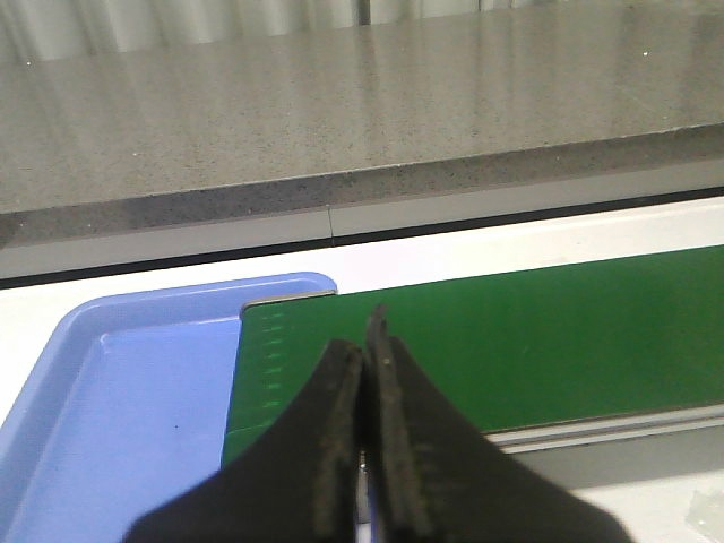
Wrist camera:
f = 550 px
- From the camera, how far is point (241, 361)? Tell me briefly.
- About 40.5 cm from the camera.
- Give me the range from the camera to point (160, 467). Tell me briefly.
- About 41.2 cm from the camera.
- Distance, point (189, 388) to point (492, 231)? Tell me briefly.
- 36.5 cm or so.
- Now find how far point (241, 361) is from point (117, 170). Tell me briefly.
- Straight line: 34.9 cm.
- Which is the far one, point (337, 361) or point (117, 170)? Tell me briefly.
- Point (117, 170) is further away.
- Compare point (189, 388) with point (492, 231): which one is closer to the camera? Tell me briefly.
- Point (189, 388) is closer to the camera.
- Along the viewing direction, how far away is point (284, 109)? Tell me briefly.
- The camera is 76.2 cm from point (284, 109).
